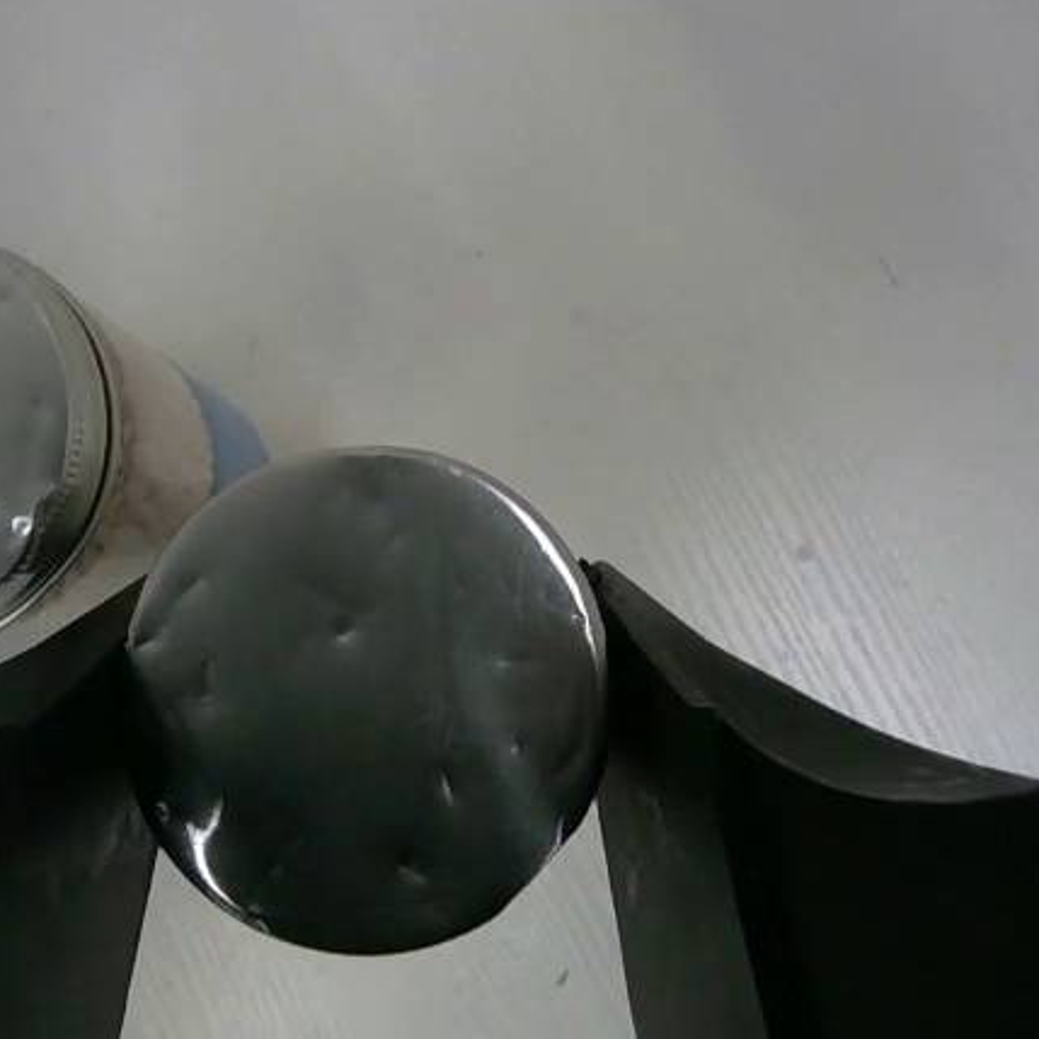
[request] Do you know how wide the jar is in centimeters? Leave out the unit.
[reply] 5.2
